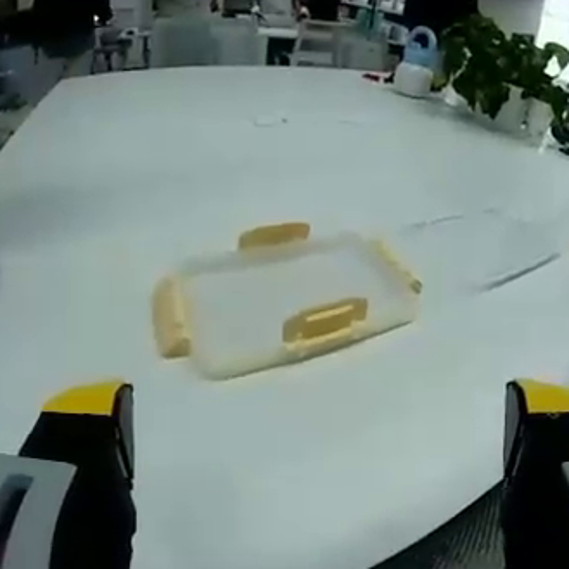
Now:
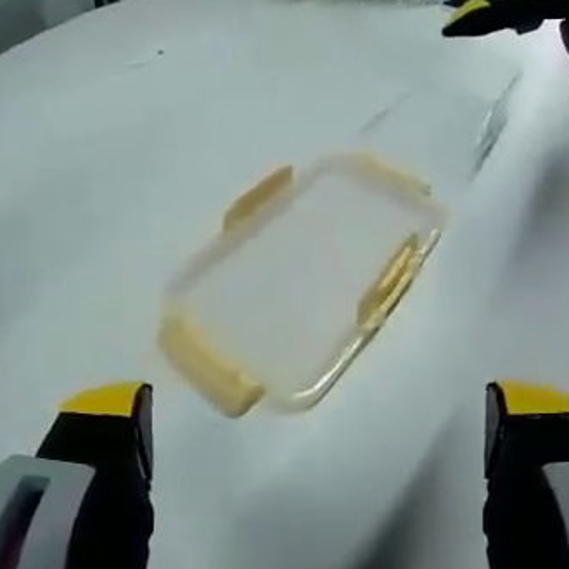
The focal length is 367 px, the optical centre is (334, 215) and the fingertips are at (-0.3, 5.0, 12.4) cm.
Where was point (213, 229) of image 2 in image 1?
[231, 246]
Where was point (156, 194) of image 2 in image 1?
[212, 211]
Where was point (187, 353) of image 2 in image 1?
[162, 304]
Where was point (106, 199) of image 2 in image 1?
[177, 200]
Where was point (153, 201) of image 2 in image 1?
[207, 214]
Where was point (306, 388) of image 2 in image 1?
[223, 367]
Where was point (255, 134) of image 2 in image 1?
[311, 201]
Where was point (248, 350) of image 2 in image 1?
[203, 325]
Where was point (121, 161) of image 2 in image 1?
[204, 182]
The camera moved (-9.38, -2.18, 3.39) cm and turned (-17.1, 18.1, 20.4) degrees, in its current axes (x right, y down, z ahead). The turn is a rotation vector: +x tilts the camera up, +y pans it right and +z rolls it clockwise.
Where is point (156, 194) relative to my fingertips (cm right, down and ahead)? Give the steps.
In image 1: (212, 211)
Lens distortion: too large to triangulate
Depth by eye: about 25.5 cm
Right of the camera: about -13.5 cm
Down from the camera: about -1.6 cm
Offset = (right, down, depth) - fingertips = (-13.5, -1.6, 25.5) - (-0.3, 5.0, 12.4) = (-13.2, -6.6, 13.1) cm
Between the fingers? no
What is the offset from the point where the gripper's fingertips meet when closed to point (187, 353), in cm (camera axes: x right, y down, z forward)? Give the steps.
In image 1: (162, 304)
Lens distortion: significant, but it mostly cancels in the depth
With the camera's turn undone = (162, 304) rotated by (17.1, -18.1, -20.4) degrees = (41, 286)
Parallax in x = 41 - 187 = -146 px
Pixels from centre = 41 - 334 = -293 px
Depth = (focal length * move right - pixels from centre * move ahead) / parallax = (367 * (-9.38) - (-293) * 3.39) / (-146) = (-3442.46 - (-993.27)) / (-146) = -2449.19 / (-146) = 16.8 cm
Right of the camera: about -7.6 cm
Down from the camera: about 7.1 cm
Offset = (right, down, depth) - fingertips = (-7.6, 7.1, 16.8) - (-0.3, 5.0, 12.4) = (-7.3, 2.1, 4.4) cm
Between the fingers? no
